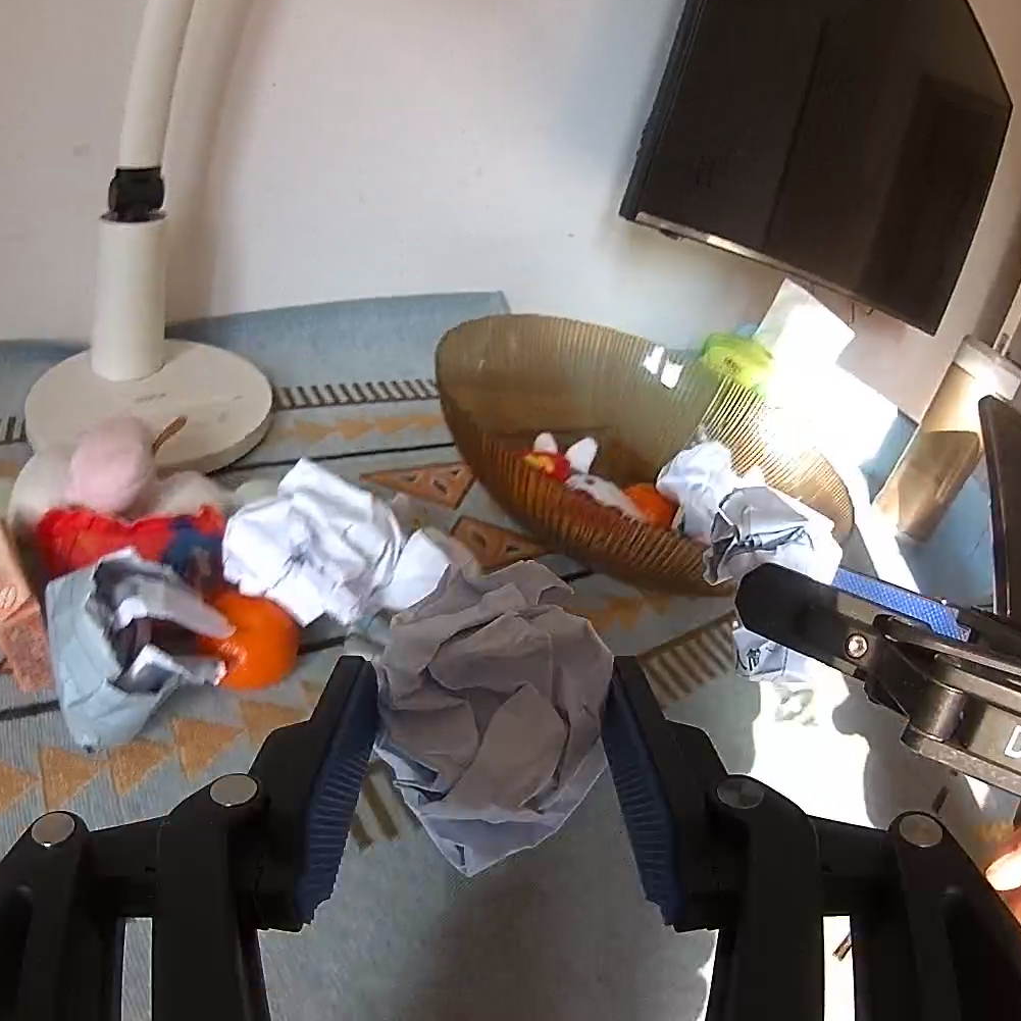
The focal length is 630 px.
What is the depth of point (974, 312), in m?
1.407
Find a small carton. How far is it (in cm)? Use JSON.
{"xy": [6, 596], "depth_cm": 16.3}
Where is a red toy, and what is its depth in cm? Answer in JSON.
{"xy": [103, 534], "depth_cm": 21.1}
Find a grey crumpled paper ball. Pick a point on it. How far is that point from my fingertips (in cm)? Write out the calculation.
Where the fingertips would meet: at (481, 675), depth ≈ 13.1 cm
Grey crumpled paper ball: at (501, 698), depth ≈ 11.1 cm
Ahead = object depth - fingertip depth = 11.1 - 13.1 = -2.0 cm
Right of the fingertips ≈ 0.4 cm
Down from the fingertips ≈ -0.1 cm
Distance = √(ahead² + right² + down²) = √((-2.0)² + 0.4² + (-0.1)²) = 2.0 cm
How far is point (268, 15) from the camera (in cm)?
29.4
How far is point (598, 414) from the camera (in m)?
0.460
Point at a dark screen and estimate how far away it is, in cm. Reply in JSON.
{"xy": [817, 86], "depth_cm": 45.3}
